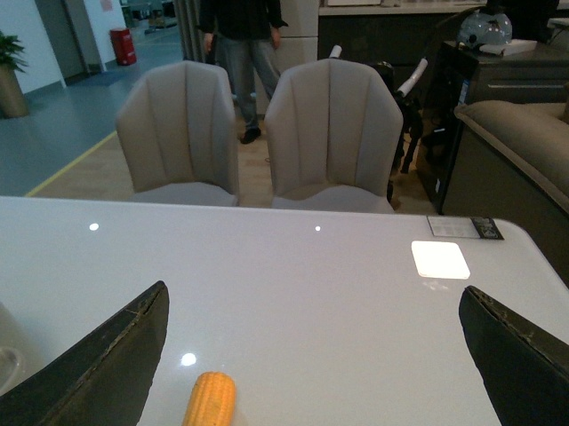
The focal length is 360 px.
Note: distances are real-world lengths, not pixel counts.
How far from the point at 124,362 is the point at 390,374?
17.99 inches

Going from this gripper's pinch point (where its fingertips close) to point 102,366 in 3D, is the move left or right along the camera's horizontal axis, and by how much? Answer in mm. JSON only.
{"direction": "left", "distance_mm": 44}

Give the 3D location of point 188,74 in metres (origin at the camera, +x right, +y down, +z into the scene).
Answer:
(-0.310, -0.461, 1.133)

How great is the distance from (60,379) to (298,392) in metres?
0.420

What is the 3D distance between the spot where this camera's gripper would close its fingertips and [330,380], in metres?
0.403

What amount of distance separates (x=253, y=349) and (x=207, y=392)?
0.395 feet

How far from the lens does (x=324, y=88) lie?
3.626 ft

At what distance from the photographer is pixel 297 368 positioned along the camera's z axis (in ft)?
1.531

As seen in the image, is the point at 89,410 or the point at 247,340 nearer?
the point at 89,410

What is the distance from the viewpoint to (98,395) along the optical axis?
0.068m

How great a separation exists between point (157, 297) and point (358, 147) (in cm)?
113.8

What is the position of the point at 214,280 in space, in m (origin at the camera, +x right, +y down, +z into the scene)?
(-0.121, 0.111, 0.614)

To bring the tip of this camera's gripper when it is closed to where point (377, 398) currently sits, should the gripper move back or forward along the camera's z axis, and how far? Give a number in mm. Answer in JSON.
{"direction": "forward", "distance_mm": 334}

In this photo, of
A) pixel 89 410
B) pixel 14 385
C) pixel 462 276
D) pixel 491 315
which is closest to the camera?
pixel 89 410

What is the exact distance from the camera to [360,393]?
17.30 inches

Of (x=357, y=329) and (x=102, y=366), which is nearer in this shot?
(x=102, y=366)

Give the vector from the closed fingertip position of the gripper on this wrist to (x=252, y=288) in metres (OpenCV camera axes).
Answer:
(-0.063, 0.099, 0.498)

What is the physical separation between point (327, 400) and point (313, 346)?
8.2cm

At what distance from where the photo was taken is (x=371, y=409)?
1.386ft

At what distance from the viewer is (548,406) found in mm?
71

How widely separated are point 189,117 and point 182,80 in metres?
0.118

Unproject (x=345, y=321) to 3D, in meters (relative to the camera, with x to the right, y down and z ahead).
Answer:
(0.092, 0.159, 0.536)

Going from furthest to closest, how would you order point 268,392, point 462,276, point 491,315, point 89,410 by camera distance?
1. point 462,276
2. point 268,392
3. point 491,315
4. point 89,410

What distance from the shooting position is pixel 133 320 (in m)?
0.081

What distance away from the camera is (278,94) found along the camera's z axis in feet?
3.555

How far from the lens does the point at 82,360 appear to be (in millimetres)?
69

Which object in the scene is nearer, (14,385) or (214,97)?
(14,385)
